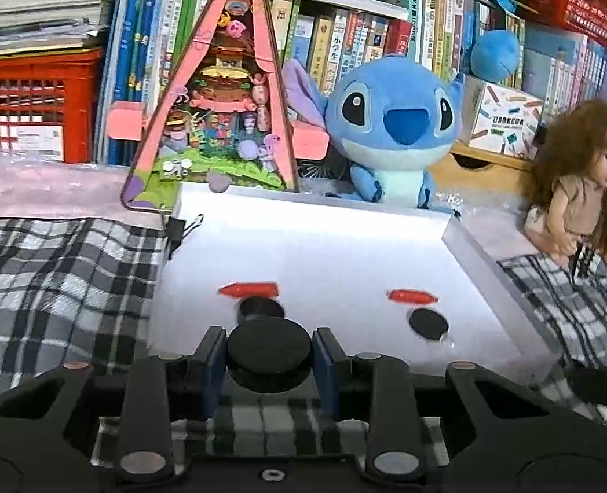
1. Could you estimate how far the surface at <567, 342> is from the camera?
The surface at <567, 342> lies at roughly 35 centimetres from the camera.
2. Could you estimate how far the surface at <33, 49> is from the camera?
The surface at <33, 49> lies at roughly 35 centimetres from the camera.
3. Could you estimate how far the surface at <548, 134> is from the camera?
The surface at <548, 134> lies at roughly 54 centimetres from the camera.
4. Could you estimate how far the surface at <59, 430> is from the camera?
The surface at <59, 430> lies at roughly 6 centimetres from the camera.
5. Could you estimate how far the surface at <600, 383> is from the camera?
The surface at <600, 383> lies at roughly 19 centimetres from the camera.
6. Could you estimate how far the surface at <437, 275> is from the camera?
The surface at <437, 275> lies at roughly 41 centimetres from the camera.
